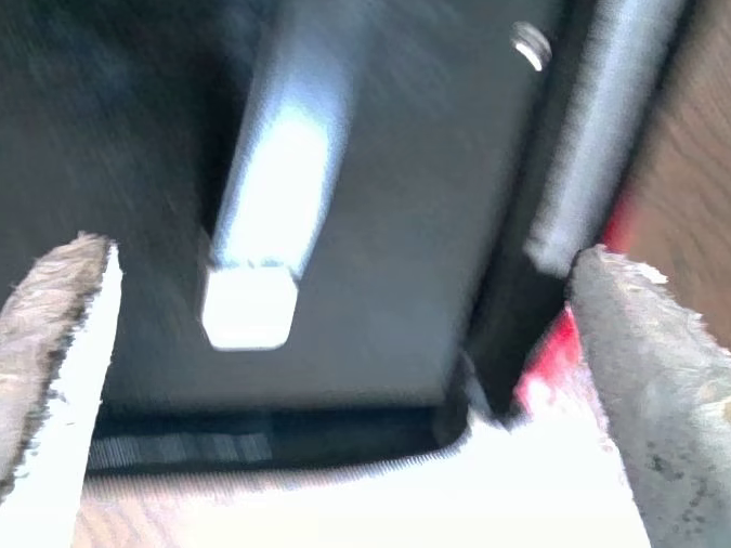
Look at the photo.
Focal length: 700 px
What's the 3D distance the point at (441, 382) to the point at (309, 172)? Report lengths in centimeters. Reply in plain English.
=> Between the point at (441, 382) and the point at (309, 172), the distance is 10.0 centimeters.
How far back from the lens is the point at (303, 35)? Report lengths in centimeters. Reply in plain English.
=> The point at (303, 35) lies at roughly 17.2 centimeters from the camera.
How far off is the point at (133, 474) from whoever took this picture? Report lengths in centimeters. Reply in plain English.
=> Looking through the camera, the point at (133, 474) is about 21.2 centimeters away.
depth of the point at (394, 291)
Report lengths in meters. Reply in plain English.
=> The camera sees the point at (394, 291) at a depth of 0.222 meters.
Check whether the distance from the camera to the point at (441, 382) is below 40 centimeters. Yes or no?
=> yes
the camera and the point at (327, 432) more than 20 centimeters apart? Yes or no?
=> yes
